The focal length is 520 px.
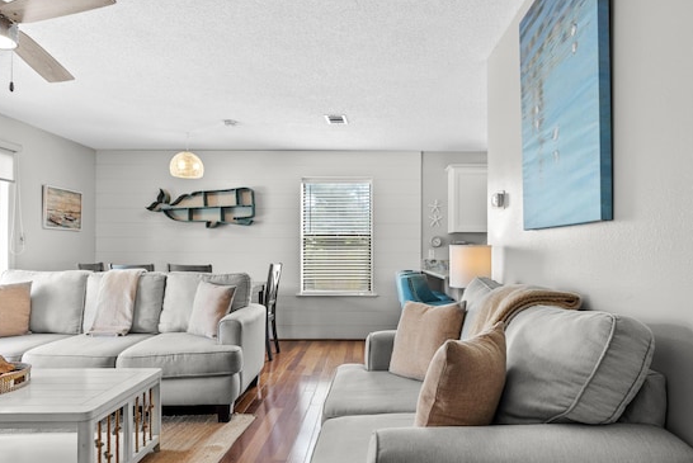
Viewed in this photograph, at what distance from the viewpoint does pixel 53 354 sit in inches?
139

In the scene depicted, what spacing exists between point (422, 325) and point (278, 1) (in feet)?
6.25

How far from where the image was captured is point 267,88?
430cm

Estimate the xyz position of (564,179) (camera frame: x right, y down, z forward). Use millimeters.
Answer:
(919, -219, 2191)

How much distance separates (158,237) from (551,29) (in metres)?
5.70

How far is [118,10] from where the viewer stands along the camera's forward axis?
2.95 metres

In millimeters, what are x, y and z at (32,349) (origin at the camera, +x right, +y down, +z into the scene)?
(-2229, 838, 3649)

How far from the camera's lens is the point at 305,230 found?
6.79m

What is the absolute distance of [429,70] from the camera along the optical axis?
12.7 feet

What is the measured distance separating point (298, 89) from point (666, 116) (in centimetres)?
322

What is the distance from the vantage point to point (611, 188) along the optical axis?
6.09 feet

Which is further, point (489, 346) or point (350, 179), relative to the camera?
point (350, 179)

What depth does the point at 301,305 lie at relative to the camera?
6.74 metres

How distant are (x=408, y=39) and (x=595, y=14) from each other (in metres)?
1.58

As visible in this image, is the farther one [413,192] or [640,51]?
[413,192]

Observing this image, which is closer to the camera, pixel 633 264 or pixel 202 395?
pixel 633 264

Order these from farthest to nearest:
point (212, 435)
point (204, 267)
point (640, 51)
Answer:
1. point (204, 267)
2. point (212, 435)
3. point (640, 51)

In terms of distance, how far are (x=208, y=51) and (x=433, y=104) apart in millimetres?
2100

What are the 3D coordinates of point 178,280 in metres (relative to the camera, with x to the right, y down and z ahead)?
(-1.38, 0.41, 4.24)

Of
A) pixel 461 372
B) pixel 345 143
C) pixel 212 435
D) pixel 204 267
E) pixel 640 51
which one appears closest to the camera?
pixel 461 372

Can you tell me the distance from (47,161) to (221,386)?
3.88 m

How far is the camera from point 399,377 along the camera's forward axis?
8.82 ft

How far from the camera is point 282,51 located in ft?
11.6
